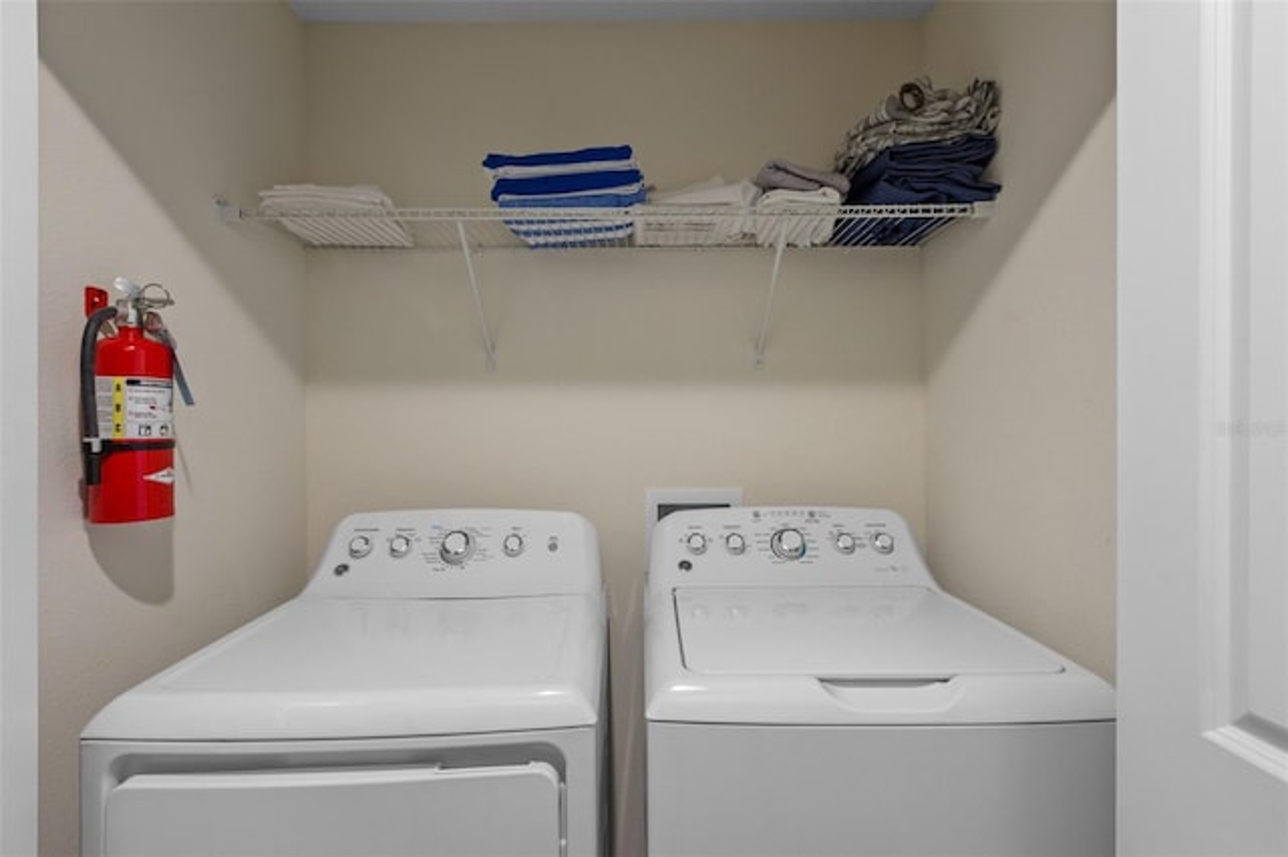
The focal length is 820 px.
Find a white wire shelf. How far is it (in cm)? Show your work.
Position in the image: (608, 224)
Edge pixels: (228, 218), (989, 212)
Span in pixels = sqrt((989 - 228)^2 + (218 - 212)^2) = 761 px
Physical span ≈ 151.0 cm
Depth = focal length * physical span / span in pixels = 820 * 151.0 / 761 = 162.7 cm
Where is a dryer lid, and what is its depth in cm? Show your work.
Position in the image: (381, 672)
Edge pixels: (91, 721), (602, 648)
Span in pixels = sqrt((602 - 91)^2 + (721 - 648)^2) = 516 px
Physical span ≈ 70.4 cm
Depth = focal length * physical span / span in pixels = 820 * 70.4 / 516 = 111.9 cm
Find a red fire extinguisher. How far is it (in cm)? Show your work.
Position in the image: (127, 405)
Edge pixels: (127, 280), (129, 522)
Span in pixels = sqrt((129 - 127)^2 + (522 - 280)^2) = 242 px
Physical span ≈ 34.1 cm
Depth = focal length * physical span / span in pixels = 820 * 34.1 / 242 = 115.5 cm
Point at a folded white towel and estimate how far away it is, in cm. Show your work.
Position in the image: (699, 216)
Edge pixels: (636, 226), (759, 194)
Span in pixels = sqrt((759 - 636)^2 + (226 - 194)^2) = 127 px
Physical span ≈ 24.0 cm
Depth = focal length * physical span / span in pixels = 820 * 24.0 / 127 = 155.0 cm
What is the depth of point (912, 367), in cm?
184.3
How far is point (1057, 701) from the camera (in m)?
1.080
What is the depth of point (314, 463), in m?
1.837
